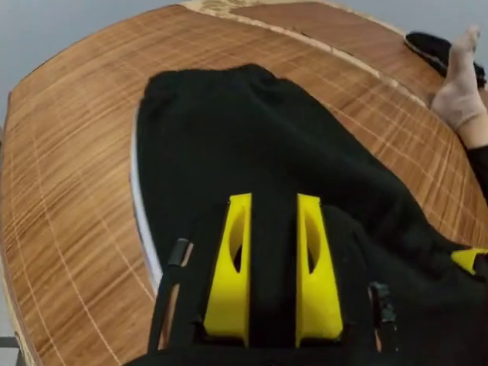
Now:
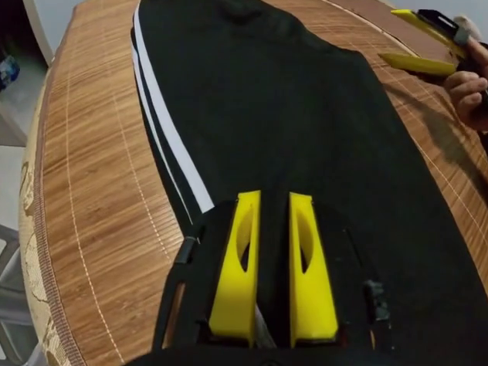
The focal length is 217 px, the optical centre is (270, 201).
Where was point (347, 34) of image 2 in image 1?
[295, 71]
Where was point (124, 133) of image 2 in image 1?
[89, 311]
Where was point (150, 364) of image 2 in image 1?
on the gripper
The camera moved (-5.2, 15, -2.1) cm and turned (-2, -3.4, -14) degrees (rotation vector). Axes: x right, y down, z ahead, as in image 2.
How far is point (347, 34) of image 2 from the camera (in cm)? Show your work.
Match in image 1: (295, 71)
Lens distortion: too large to triangulate
Depth by eye: about 45.6 cm
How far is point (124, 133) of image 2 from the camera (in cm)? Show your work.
Match in image 1: (89, 311)
Lens distortion: too large to triangulate
Depth by eye: about 22.0 cm
